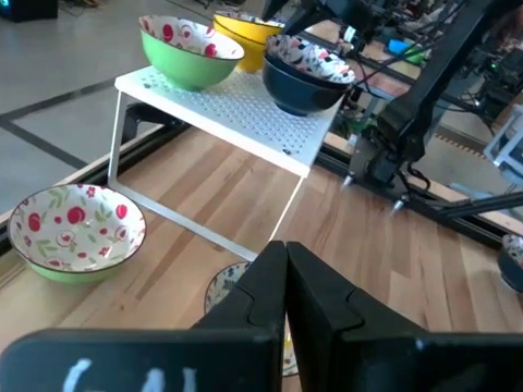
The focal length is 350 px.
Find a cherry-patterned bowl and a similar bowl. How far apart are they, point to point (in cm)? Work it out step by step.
Cherry-patterned bowl: at (76, 224), depth ≈ 38.1 cm
Similar bowl: at (201, 44), depth ≈ 44.5 cm
Offset in the image plane ≈ 25.6 cm
Depth offset = 44.5 - 38.1 = 6.4 cm
Distance = √(offset in the image plane² + depth offset²) = √(25.6² + 6.4²) = 26.4 cm
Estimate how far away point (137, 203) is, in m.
0.463
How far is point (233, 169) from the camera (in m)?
0.601
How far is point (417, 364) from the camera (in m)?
0.038
